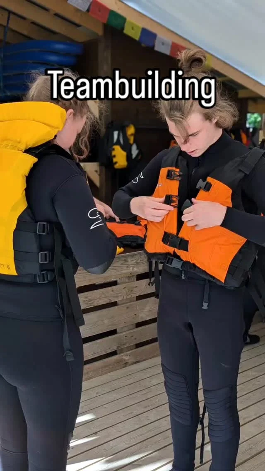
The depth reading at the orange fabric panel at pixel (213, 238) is 2.69 metres.
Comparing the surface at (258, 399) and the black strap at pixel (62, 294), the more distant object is the surface at (258, 399).
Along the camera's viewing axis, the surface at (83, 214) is 2.29 metres out.
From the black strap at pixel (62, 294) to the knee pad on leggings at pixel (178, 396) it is 0.77 metres.
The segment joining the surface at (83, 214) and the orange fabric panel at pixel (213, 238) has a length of 0.61 metres.
